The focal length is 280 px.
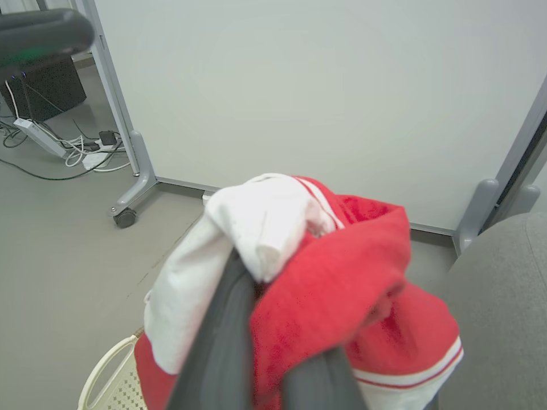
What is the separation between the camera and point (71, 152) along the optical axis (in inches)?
47.89

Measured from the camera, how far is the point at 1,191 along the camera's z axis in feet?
3.364

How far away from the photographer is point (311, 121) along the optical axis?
0.647 metres

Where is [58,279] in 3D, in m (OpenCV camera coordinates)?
(-0.558, 0.193, 0.699)

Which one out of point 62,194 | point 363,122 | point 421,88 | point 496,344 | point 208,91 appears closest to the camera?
point 496,344

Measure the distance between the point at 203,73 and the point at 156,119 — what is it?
0.733 ft

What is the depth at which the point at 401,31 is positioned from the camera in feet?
1.607

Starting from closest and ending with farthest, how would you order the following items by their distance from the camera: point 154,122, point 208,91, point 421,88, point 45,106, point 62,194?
point 421,88 < point 208,91 < point 154,122 < point 62,194 < point 45,106

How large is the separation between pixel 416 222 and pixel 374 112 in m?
0.316

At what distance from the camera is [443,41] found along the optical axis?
1.573 feet

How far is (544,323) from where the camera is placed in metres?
0.257

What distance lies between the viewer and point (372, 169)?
2.202ft

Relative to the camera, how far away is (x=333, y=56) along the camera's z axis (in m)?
0.550

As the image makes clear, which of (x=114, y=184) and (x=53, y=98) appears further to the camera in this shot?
(x=53, y=98)

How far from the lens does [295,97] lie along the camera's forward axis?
24.57 inches

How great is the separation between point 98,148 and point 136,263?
2.533 feet

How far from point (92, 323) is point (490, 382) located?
713mm

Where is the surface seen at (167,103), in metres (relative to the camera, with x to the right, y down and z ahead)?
(-0.288, -0.274, 0.741)

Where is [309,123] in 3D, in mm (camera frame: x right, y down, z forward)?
(83, -191, 652)

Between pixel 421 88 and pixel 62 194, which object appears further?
pixel 62 194

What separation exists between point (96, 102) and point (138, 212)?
54.68 inches

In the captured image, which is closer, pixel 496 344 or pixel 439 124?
pixel 496 344

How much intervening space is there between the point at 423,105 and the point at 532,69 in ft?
0.587
